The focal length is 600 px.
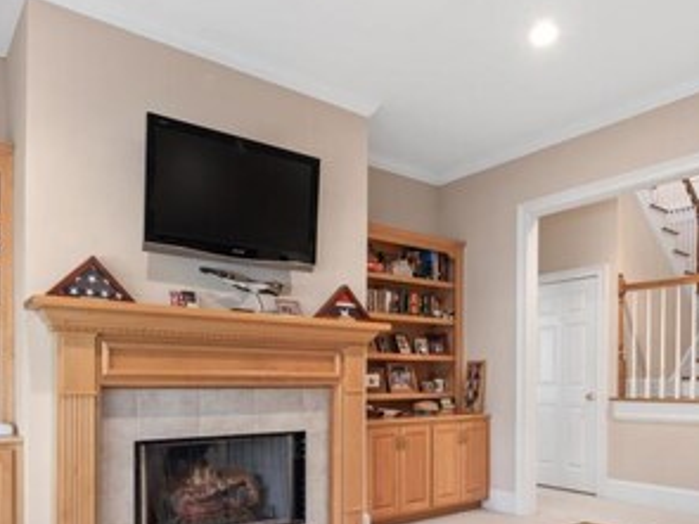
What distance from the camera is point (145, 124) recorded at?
3284 mm

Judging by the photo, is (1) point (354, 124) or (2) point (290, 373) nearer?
(2) point (290, 373)

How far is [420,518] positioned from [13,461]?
281 cm

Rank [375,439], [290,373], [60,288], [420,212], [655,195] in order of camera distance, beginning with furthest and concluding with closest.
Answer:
[655,195] → [420,212] → [375,439] → [290,373] → [60,288]

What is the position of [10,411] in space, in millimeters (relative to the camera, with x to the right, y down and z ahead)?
(-1706, 769, 2969)

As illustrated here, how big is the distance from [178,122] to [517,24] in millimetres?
1820

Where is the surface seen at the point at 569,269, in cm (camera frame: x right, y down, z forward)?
(218, 12, 603)

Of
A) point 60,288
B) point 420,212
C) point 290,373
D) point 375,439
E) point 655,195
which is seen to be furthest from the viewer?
point 655,195

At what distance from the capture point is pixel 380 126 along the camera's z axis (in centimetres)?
462

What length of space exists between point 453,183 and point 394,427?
228 centimetres

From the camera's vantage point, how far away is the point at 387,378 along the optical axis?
471 centimetres

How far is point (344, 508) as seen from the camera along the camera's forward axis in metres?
3.53

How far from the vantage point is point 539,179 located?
4664 mm

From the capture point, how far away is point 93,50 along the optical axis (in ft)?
10.5

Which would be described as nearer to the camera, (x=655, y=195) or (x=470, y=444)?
(x=470, y=444)

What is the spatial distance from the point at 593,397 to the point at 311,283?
3202 millimetres

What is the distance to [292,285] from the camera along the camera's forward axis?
3695mm

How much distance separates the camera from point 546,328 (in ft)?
19.9

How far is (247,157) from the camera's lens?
3503 mm

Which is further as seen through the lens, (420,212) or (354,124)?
(420,212)

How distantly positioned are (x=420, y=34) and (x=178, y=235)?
168 cm

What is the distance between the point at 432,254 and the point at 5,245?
3.18 m

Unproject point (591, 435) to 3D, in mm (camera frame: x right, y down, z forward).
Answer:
(2233, 1622, 5368)
